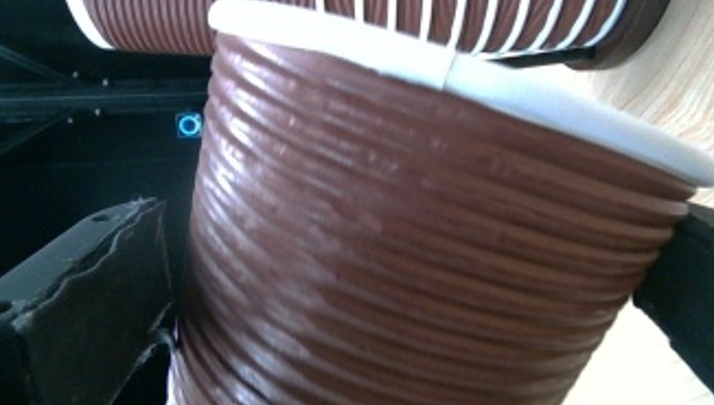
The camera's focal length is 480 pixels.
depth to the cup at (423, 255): 0.060m.
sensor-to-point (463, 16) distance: 0.200m.
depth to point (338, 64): 0.054m.
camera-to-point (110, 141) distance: 1.433m.
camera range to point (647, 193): 0.063m.
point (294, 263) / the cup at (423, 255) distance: 0.017m.
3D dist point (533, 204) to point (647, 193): 0.018m.
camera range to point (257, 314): 0.069m.
